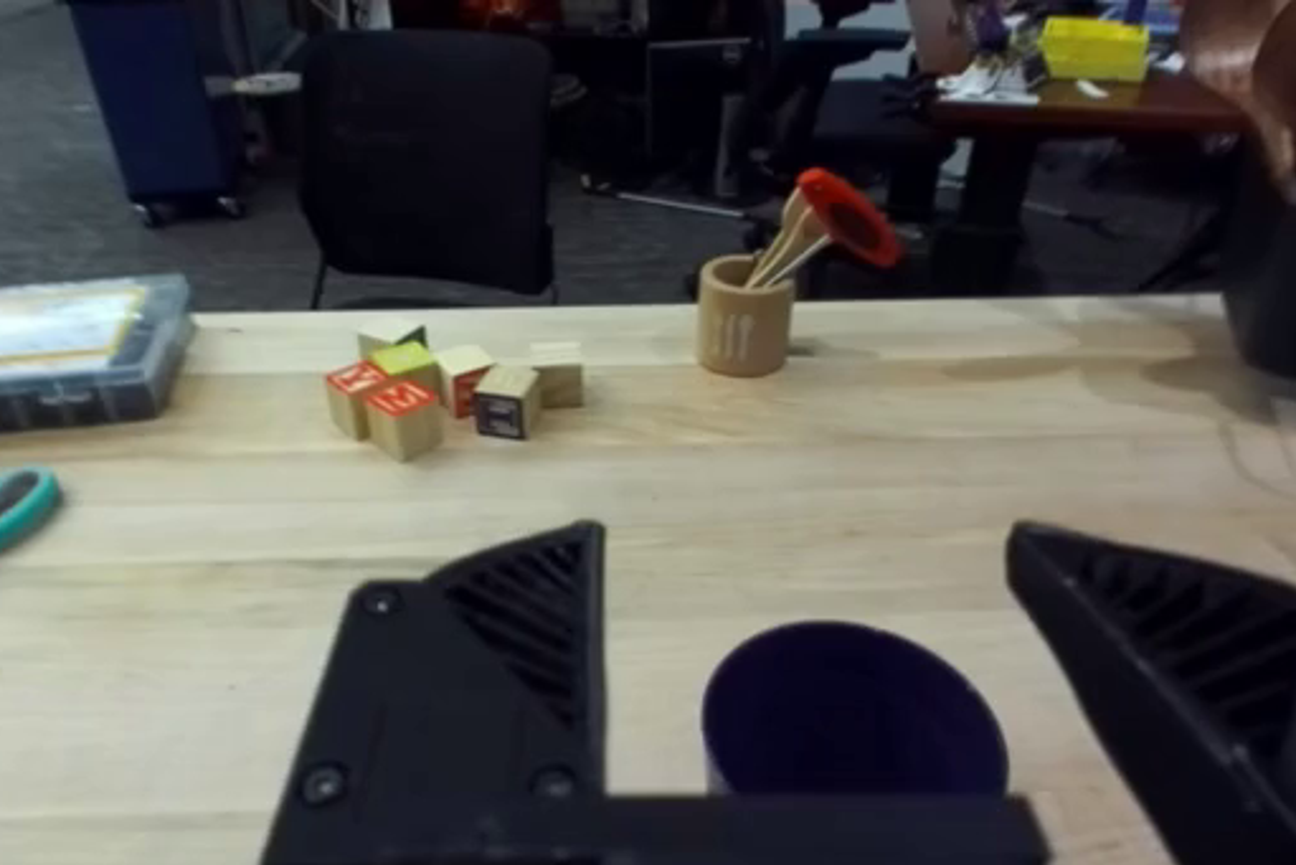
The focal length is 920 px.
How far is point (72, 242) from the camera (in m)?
3.011
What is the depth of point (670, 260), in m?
2.815
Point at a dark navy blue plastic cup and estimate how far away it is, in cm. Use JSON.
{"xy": [840, 711], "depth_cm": 26.7}
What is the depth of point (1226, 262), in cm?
57.2
